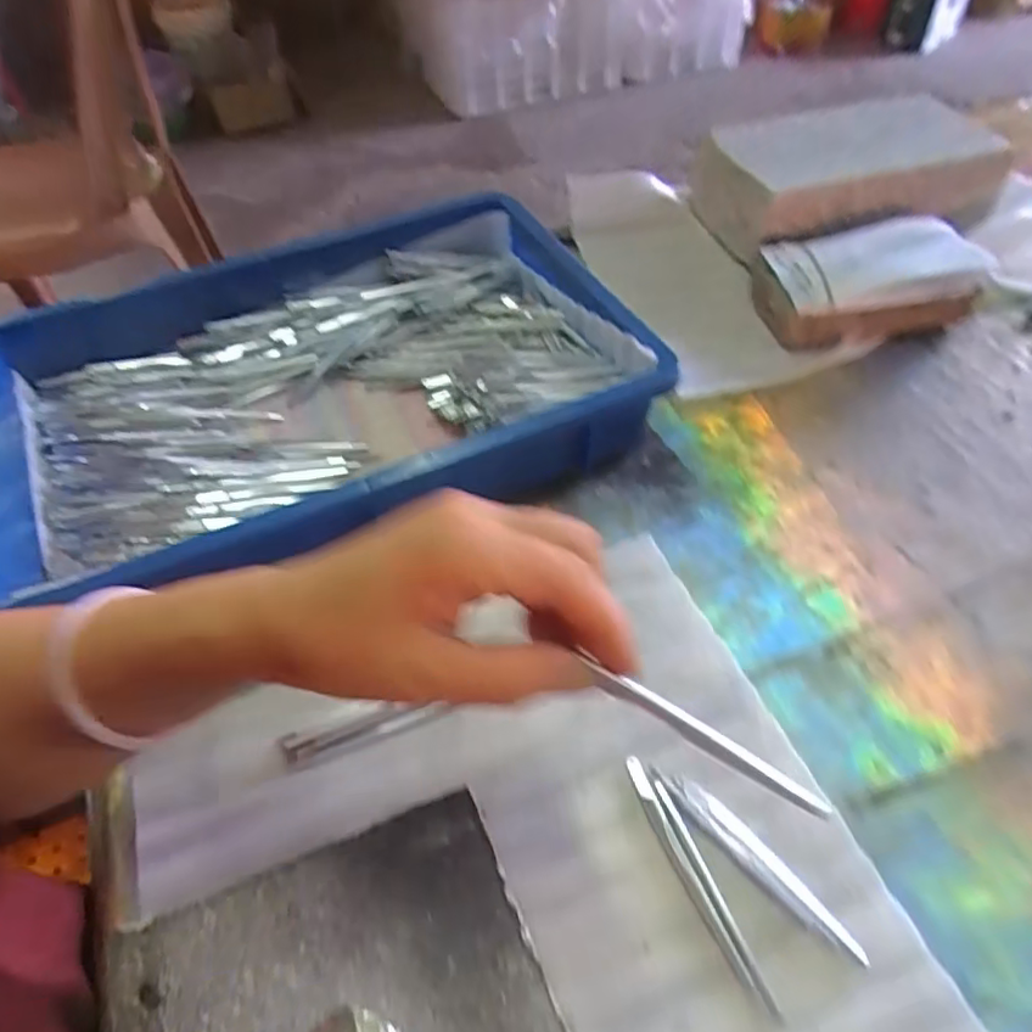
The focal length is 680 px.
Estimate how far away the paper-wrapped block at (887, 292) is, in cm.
56.5
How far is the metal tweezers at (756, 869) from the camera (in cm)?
31.9
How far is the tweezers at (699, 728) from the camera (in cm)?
22.2
